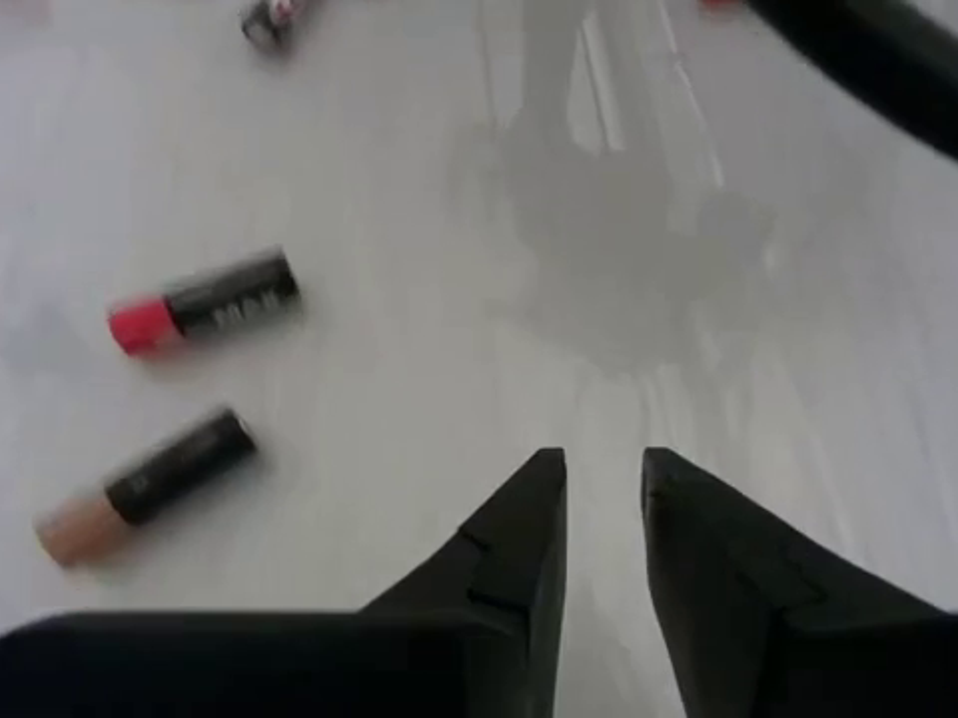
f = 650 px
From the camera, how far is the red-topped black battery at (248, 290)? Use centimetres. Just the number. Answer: 18.2
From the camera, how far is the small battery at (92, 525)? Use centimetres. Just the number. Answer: 15.0
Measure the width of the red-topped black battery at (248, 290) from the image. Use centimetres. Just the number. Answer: 1.5
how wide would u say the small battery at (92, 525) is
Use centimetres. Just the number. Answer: 1.3
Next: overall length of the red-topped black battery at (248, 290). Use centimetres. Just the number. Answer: 4.9
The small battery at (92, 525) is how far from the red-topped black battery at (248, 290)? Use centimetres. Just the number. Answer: 7.0
